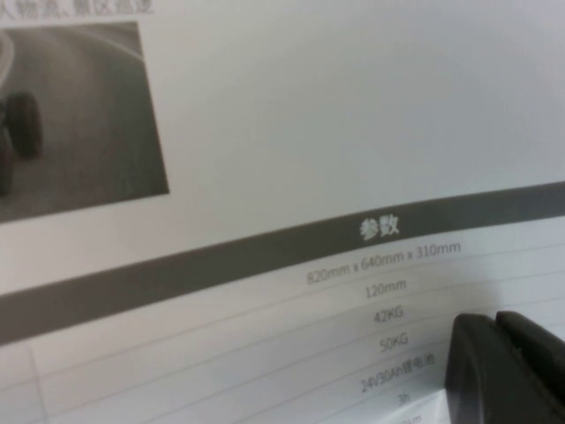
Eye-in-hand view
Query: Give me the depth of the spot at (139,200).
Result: 9.6 centimeters
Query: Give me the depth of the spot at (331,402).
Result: 11.0 centimeters
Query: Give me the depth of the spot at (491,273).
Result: 12.3 centimeters
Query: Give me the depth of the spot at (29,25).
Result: 9.0 centimeters
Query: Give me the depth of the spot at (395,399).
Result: 11.6 centimeters
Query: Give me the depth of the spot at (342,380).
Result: 11.1 centimeters
